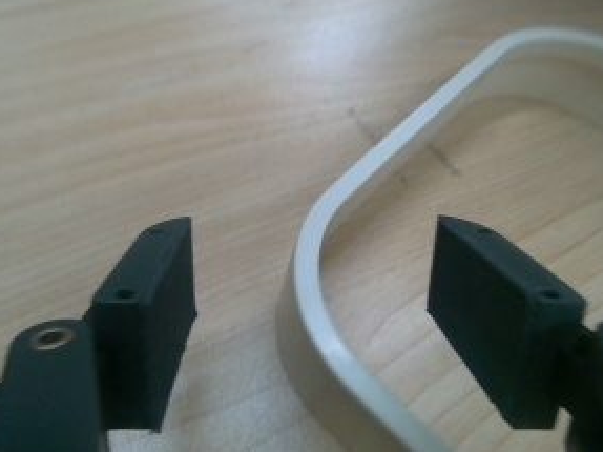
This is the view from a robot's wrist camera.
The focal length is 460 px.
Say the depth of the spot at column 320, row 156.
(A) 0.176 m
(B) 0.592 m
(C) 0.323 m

A

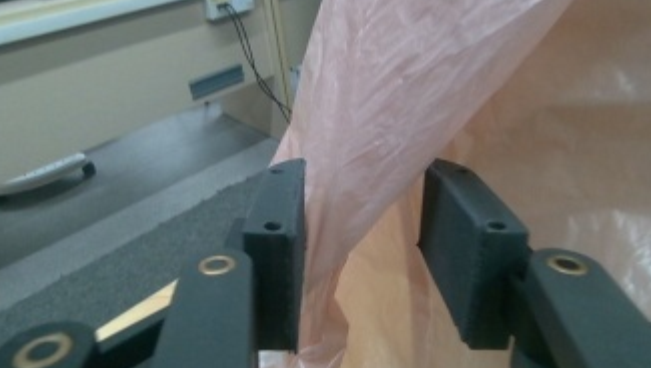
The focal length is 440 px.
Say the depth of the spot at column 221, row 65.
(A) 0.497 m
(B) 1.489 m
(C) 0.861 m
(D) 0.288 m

B

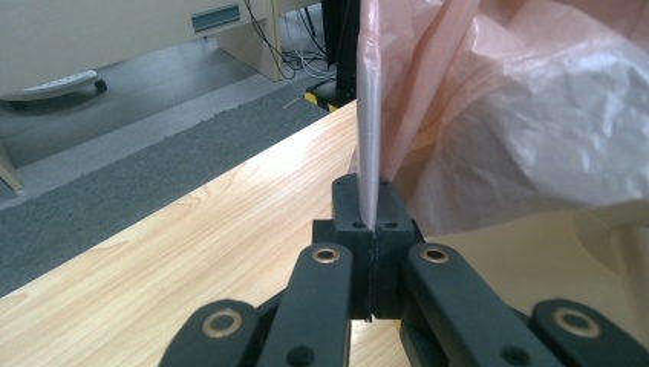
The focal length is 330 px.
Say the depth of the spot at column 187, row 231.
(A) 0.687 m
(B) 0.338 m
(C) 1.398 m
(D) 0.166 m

B

